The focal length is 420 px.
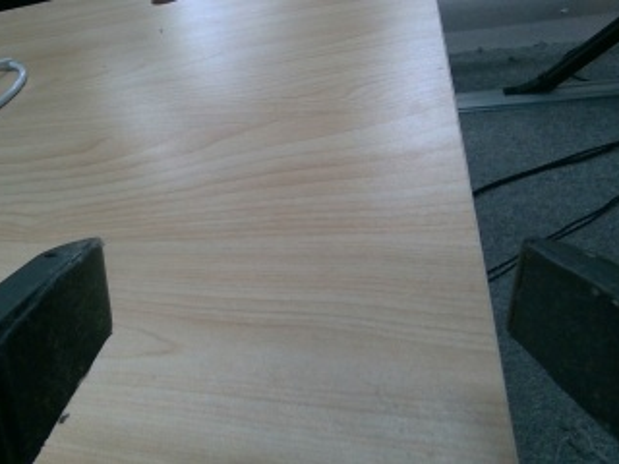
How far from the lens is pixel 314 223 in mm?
173

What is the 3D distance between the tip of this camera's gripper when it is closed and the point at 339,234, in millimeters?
55

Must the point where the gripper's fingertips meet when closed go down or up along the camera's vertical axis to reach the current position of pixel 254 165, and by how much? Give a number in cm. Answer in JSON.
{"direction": "up", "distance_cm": 3.9}

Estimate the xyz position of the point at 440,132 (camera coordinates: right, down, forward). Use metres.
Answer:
(0.059, -0.045, 0.197)

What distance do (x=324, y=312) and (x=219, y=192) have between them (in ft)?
0.275

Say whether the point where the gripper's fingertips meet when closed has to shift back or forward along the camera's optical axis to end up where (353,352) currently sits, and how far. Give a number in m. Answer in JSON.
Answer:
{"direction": "forward", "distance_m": 0.021}

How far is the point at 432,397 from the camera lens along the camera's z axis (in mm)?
121

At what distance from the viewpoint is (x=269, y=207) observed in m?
0.184

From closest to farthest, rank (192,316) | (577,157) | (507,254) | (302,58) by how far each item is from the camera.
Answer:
1. (192,316)
2. (302,58)
3. (507,254)
4. (577,157)

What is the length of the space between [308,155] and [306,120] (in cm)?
3.0

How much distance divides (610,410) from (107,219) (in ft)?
0.646

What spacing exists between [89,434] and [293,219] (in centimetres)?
10.6

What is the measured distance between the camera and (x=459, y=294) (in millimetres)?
141

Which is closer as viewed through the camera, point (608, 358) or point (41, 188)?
point (608, 358)

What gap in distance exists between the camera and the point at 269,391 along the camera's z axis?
129mm

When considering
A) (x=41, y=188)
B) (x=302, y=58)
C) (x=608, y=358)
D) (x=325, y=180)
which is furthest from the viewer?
(x=302, y=58)

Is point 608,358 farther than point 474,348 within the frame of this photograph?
No

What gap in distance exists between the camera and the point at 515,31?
1.539 m

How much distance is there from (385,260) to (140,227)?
112 mm

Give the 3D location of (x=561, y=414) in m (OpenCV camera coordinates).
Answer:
(0.416, 0.303, 0.730)

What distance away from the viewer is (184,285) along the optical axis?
0.163 m

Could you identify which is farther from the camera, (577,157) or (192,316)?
(577,157)

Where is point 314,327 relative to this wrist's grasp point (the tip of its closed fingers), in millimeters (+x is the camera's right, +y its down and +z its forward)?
(2, 26, 29)

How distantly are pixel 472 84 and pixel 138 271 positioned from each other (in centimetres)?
144.8

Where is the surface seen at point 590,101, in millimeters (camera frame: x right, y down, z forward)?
(766, -357, 1211)

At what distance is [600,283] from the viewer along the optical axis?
0.076 metres

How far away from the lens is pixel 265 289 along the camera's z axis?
15.5 centimetres
